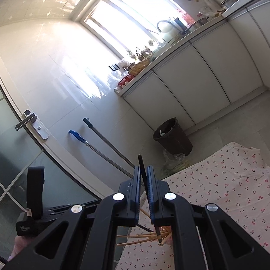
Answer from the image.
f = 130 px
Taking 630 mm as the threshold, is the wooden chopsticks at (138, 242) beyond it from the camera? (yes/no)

No.

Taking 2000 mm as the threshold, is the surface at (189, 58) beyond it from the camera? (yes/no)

No.

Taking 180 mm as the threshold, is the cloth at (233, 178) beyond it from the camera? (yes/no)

Yes.

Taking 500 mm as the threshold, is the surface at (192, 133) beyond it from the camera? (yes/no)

Yes.

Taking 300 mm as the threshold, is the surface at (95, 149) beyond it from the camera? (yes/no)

Yes.

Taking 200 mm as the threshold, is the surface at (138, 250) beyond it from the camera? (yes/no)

Yes.

